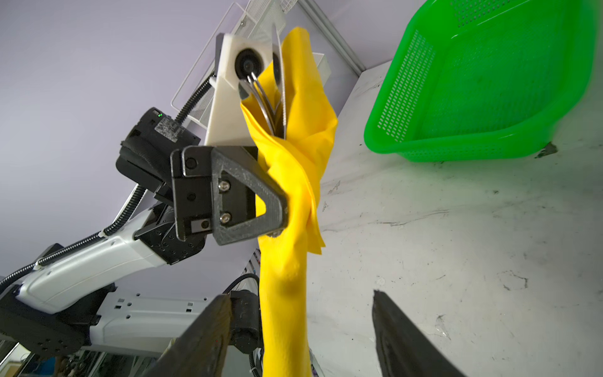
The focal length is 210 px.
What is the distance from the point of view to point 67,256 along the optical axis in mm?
278

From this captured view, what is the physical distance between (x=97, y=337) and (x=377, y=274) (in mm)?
448

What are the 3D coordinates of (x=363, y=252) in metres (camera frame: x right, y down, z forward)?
(0.127, 0.127, 0.410)

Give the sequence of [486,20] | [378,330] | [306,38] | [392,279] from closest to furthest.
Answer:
[378,330] < [306,38] < [392,279] < [486,20]

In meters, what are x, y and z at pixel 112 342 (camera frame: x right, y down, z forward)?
(-0.291, 0.236, 0.332)

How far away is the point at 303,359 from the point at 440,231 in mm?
303

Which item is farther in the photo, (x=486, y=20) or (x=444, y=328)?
(x=486, y=20)

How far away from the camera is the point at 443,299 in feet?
0.920

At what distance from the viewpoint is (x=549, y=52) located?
31.6 centimetres

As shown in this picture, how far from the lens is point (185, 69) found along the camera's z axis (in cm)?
56.2

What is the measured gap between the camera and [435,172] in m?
0.373

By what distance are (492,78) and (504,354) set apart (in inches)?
15.20

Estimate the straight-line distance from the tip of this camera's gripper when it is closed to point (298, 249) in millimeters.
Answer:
22

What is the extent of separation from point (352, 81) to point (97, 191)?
2.752 feet

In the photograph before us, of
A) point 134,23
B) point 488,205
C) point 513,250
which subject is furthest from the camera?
point 134,23

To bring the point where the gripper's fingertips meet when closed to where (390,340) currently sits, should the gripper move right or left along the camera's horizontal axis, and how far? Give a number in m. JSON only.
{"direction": "right", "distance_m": 0.034}

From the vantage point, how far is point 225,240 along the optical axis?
0.475 feet

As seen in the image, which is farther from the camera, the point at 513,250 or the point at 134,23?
the point at 134,23

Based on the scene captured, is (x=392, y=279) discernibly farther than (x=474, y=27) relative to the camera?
No

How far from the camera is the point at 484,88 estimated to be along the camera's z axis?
368 millimetres

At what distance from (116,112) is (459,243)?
748 millimetres

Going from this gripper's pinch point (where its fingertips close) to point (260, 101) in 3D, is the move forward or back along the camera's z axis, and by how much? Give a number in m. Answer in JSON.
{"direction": "forward", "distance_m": 0.020}

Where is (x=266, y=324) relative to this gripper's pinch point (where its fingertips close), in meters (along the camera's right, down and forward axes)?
(-0.015, 0.019, 0.016)

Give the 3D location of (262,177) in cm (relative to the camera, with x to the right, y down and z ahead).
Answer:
(-1.9, -0.2, 11.5)

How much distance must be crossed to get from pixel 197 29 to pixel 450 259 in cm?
72.6

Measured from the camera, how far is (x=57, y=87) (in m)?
0.472

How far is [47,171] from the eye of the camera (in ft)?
1.600
